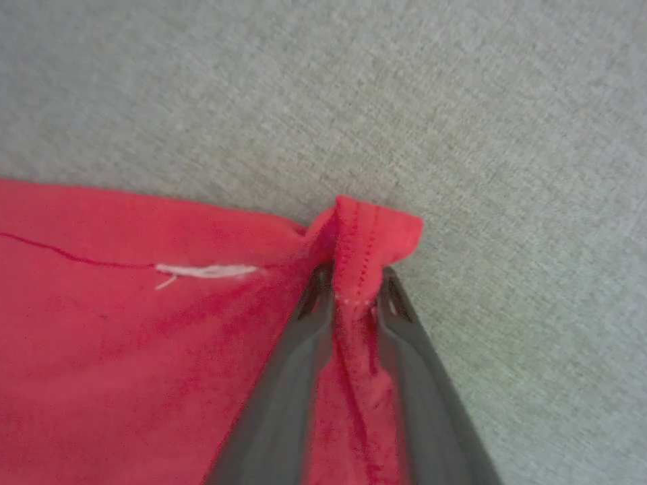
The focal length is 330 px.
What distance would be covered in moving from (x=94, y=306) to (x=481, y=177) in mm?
114

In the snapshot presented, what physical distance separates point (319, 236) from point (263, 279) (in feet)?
0.07

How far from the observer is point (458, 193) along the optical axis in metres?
0.09

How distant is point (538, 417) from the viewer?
9.9 centimetres

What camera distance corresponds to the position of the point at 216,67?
8.6cm

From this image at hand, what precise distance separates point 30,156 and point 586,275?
0.16m

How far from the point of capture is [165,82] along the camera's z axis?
0.283 ft

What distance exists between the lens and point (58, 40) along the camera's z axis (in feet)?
0.28

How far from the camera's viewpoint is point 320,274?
0.292ft

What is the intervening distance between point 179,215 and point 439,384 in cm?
7.5

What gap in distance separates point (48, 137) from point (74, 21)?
30mm

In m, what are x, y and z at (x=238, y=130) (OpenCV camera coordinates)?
(-0.022, -0.029, 0.088)

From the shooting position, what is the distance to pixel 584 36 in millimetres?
89

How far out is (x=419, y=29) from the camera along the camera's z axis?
0.285 ft

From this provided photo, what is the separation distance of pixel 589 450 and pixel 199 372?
0.13 metres

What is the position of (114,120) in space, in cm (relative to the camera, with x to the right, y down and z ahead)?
(-5.4, -3.2, 8.7)

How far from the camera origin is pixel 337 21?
3.38 inches

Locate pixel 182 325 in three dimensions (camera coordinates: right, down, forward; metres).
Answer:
(-0.040, 0.024, 0.096)
